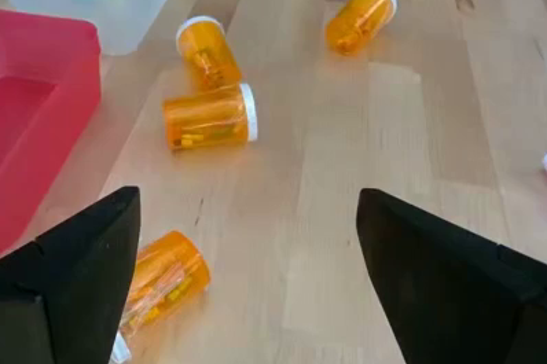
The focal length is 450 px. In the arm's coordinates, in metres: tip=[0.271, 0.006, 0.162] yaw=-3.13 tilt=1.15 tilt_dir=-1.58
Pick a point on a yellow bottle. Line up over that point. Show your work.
Yellow bottle: at (366, 14)
Going straight down, the gripper lands: below the picture
Offset right in the picture ≈ 0.148 m
Offset up in the picture ≈ 0.328 m
Picture right, in the arm's axes = (cos(yaw), sin(yaw)) = (cos(-3.13), sin(-3.13)) = (-1.000, -0.012)
Picture up, in the arm's axes = (-sin(yaw), cos(yaw)) = (0.012, -1.000)
Move = offset right × picture right + offset up × picture up = 0.148 × (-1.000, -0.012) + 0.328 × (0.012, -1.000) = (-0.144, -0.330) m
Target = tip + move = (0.271, 0.006) + (-0.144, -0.330) = (0.127, -0.324) m
Length of the move = √((-0.144)² + (-0.330)²) = 0.360 m
Lined up already (within 0.02 m)? 0.360 ≥ 0.02, so no
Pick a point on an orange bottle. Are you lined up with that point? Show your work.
Orange bottle: at (201, 44)
Going straight down, the gripper lands: below the picture
Offset right in the picture ≈ -0.013 m
Offset up in the picture ≈ 0.276 m
Picture right, in the arm's axes = (cos(yaw), sin(yaw)) = (cos(-3.13), sin(-3.13)) = (-1.000, -0.012)
Picture up, in the arm's axes = (-sin(yaw), cos(yaw)) = (0.012, -1.000)
Move = offset right × picture right + offset up × picture up = -0.013 × (-1.000, -0.012) + 0.276 × (0.012, -1.000) = (0.016, -0.276) m
Target = tip + move = (0.271, 0.006) + (0.016, -0.276) = (0.287, -0.270) m
Length of the move = √(0.016² + (-0.276)²) = 0.276 m
Lined up (within 0.02 m)? 0.276 ≥ 0.02, so no
